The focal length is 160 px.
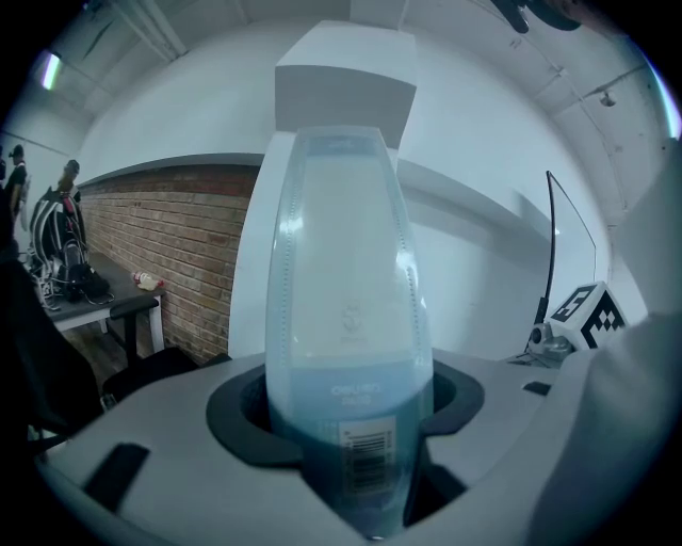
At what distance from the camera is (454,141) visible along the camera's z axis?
454mm

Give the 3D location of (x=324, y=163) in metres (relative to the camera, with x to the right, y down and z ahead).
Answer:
(-0.012, -0.068, 0.094)

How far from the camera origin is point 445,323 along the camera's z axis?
0.655 metres

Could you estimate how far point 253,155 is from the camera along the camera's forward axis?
48.3cm

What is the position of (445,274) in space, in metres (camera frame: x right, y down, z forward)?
(0.457, 0.027, 0.644)

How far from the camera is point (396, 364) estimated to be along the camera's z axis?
0.200 ft

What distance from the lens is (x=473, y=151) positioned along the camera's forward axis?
1.507ft

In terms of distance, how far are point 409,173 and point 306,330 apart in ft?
2.107

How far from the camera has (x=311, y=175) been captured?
9.1 centimetres

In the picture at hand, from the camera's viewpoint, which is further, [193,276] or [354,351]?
[193,276]

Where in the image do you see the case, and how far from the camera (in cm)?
(346, 309), 6.7 cm

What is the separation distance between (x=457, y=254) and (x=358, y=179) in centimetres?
75.3

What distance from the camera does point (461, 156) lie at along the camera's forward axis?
18.04 inches

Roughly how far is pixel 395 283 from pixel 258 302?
0.468 m

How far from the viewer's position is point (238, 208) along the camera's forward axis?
615mm

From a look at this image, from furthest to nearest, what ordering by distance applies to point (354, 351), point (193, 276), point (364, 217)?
1. point (193, 276)
2. point (364, 217)
3. point (354, 351)

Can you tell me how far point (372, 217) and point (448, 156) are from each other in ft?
2.133

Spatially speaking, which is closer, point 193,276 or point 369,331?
point 369,331
